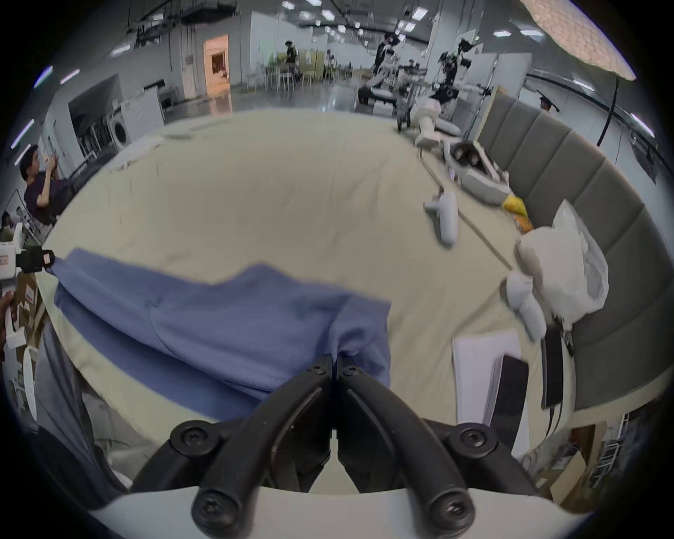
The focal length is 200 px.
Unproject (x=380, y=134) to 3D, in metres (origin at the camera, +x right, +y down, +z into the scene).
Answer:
(0.148, -0.465, 0.574)

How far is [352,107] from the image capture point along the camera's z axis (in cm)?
258.1

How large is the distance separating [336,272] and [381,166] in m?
0.32

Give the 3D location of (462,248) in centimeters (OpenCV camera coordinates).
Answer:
(22.1, -3.8, 30.8)

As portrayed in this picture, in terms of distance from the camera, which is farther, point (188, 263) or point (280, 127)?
point (280, 127)

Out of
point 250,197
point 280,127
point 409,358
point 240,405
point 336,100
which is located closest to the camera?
point 240,405

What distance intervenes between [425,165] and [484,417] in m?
0.57

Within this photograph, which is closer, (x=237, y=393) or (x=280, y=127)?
(x=237, y=393)

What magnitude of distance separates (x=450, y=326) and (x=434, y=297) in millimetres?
45

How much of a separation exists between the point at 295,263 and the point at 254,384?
15.5 centimetres

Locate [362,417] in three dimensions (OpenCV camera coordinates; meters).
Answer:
(0.010, 0.057, 0.063)

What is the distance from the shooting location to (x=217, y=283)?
0.22 meters

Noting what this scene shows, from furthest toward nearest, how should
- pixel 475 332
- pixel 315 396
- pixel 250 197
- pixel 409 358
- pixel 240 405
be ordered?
1. pixel 250 197
2. pixel 475 332
3. pixel 409 358
4. pixel 240 405
5. pixel 315 396

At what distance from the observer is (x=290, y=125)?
0.55m

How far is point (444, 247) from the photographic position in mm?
302

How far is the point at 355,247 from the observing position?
0.28m

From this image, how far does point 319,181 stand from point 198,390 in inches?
14.85

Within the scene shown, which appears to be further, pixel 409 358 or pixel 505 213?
pixel 505 213

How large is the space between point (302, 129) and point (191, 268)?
54.7 cm

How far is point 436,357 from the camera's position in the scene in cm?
20.2

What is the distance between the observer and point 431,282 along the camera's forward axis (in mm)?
261

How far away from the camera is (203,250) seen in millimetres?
248

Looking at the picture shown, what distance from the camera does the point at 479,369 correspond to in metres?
0.20
